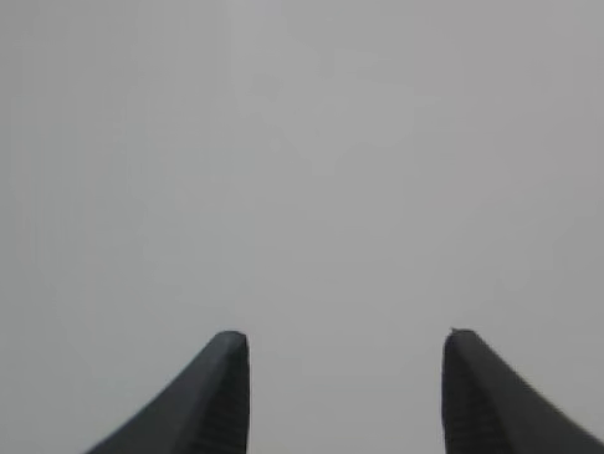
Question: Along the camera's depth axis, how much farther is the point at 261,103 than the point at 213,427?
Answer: Depth difference is 26.7 cm.

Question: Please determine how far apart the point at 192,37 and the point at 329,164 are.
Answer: About 11.7 cm apart.

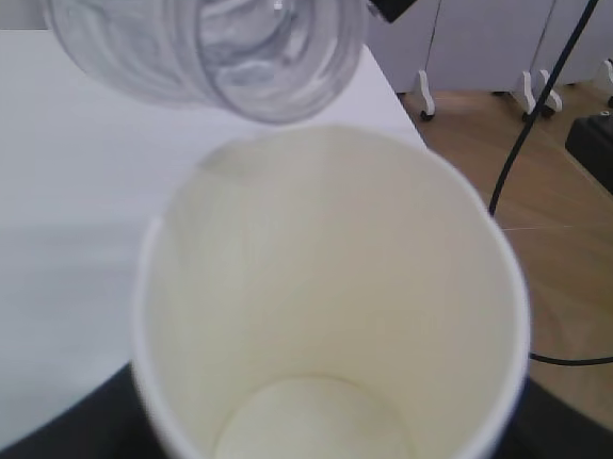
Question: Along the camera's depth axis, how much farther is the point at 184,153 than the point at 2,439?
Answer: Depth difference is 14.9 cm.

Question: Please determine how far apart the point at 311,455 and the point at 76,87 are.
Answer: About 36.1 cm apart.

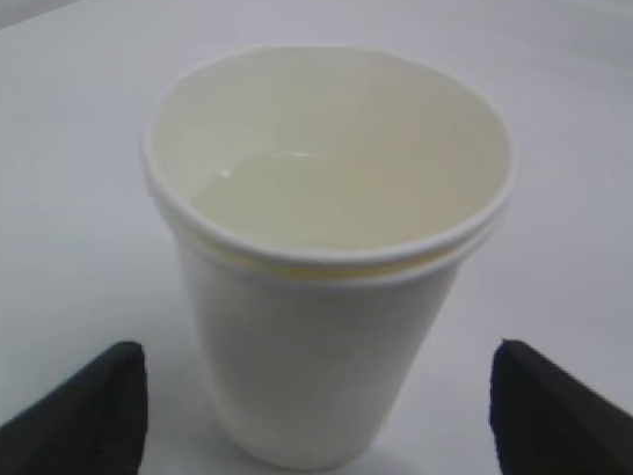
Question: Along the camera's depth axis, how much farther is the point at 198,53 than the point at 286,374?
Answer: Depth difference is 21.6 cm.

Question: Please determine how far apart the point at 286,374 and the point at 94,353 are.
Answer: About 8.4 cm apart.

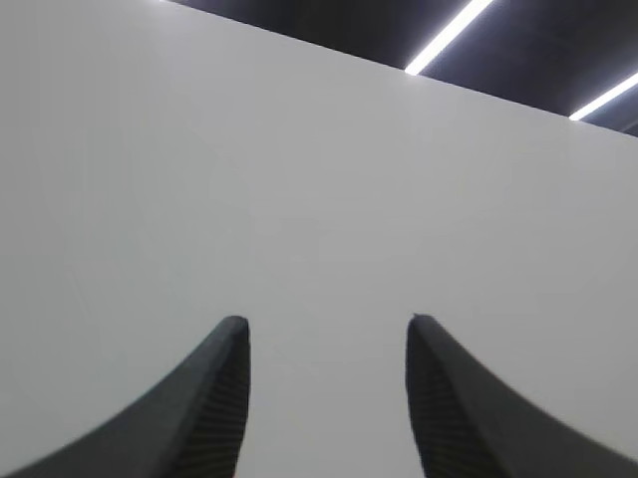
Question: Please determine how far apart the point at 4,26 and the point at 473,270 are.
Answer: About 79.9 cm apart.

